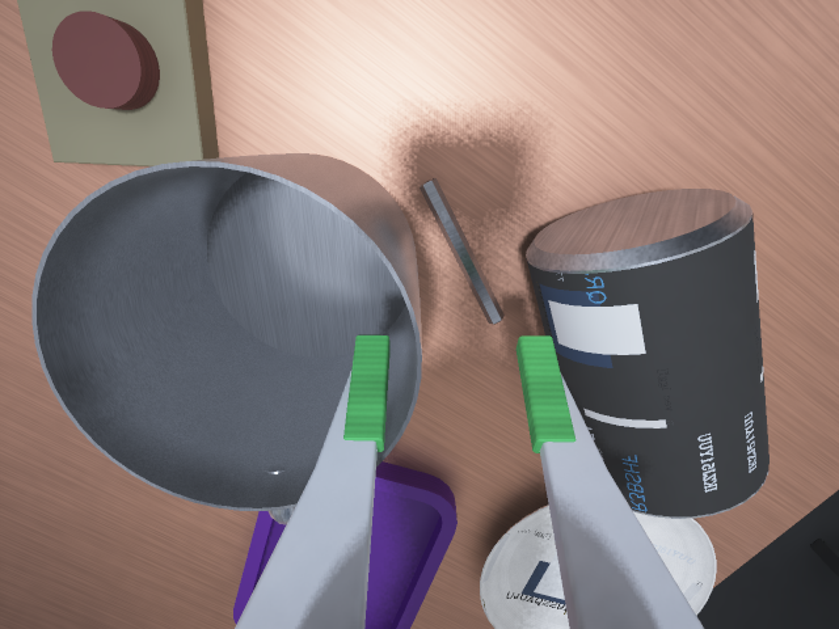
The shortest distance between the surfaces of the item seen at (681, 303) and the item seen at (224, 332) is 0.041 m.
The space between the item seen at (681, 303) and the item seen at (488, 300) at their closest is 0.022 m.
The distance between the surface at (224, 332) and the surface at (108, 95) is 0.099 m.
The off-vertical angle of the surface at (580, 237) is 0 degrees.
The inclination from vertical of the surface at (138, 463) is 1 degree.
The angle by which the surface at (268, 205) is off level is 0 degrees.
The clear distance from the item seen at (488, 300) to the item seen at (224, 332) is 0.011 m.
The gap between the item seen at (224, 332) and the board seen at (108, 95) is 0.007 m.
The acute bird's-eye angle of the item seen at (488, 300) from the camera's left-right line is 62 degrees.
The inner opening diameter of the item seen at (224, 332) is 0.098 m.
